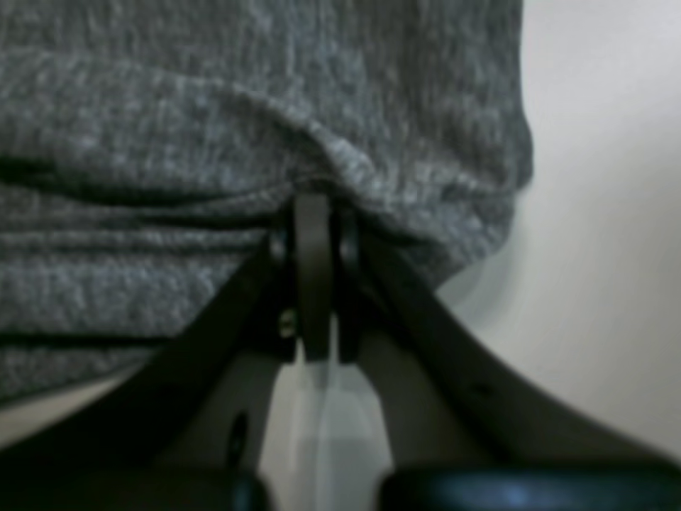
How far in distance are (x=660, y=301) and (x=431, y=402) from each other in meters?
0.116

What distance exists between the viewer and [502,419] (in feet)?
0.172

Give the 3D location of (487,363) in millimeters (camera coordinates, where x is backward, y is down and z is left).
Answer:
(-63, 17, -24)

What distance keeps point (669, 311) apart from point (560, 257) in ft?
0.154

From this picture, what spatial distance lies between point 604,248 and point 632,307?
2.3 centimetres

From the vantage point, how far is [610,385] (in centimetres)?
13.3

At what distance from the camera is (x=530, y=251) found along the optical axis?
123mm

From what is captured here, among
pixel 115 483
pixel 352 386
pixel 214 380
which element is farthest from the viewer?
pixel 352 386

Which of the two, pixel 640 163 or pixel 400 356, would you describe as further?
pixel 640 163

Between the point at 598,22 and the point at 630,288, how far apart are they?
85mm

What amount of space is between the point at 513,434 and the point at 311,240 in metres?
0.058

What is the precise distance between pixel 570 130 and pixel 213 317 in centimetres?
11.9

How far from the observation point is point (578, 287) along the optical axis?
12.6 cm

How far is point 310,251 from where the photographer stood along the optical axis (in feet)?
0.305

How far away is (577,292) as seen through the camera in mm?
126

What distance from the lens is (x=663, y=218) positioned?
0.130m

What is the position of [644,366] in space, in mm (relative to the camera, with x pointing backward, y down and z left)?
(-135, 38, -103)

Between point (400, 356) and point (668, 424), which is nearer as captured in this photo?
point (400, 356)

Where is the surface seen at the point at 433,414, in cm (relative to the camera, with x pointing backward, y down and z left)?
(-6.2, 2.5, -1.5)

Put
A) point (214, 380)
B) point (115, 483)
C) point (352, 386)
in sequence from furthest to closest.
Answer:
point (352, 386)
point (214, 380)
point (115, 483)

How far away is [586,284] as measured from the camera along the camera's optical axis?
0.414ft

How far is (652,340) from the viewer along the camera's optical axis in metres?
0.134
